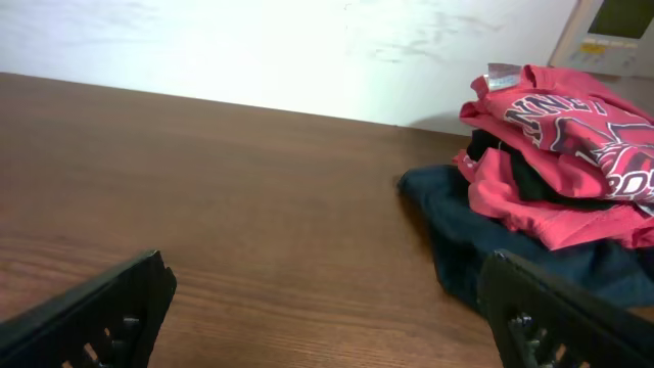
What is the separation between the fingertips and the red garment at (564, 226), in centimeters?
27.5 centimeters.
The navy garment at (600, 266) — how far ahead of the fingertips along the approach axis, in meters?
0.164 meters.
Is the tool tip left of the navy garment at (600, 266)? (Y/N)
Y.
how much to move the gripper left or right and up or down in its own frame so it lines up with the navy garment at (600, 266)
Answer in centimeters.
Right by 24.4 centimeters, then down by 11.7 centimeters.
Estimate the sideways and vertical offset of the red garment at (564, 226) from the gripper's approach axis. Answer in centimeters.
Right by 20.3 centimeters, then down by 7.8 centimeters.
